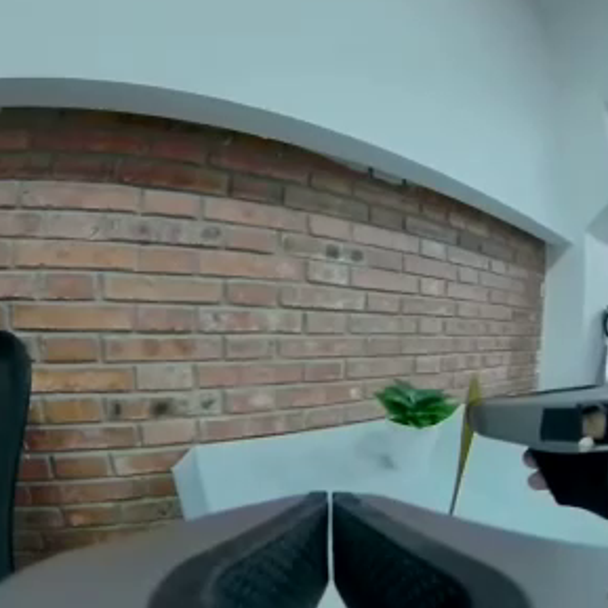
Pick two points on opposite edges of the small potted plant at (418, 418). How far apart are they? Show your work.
Physical span ≈ 13.5 cm
Edge pixels: (412, 385), (426, 455)
Span in the image = √((426 − 412)² + (455 − 385)²) = 71 px
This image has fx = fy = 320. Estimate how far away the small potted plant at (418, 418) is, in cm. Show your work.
Depth = focal length × physical span ÷ span in the image = 320 × 13.5 ÷ 71 = 60.8 cm
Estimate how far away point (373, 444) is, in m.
0.69
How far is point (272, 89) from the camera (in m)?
0.51
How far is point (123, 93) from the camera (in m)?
0.41
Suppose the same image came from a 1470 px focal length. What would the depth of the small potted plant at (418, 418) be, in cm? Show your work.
Depth = focal length × physical span ÷ span in the image = 1470 × 13.5 ÷ 71 = 279.5 cm
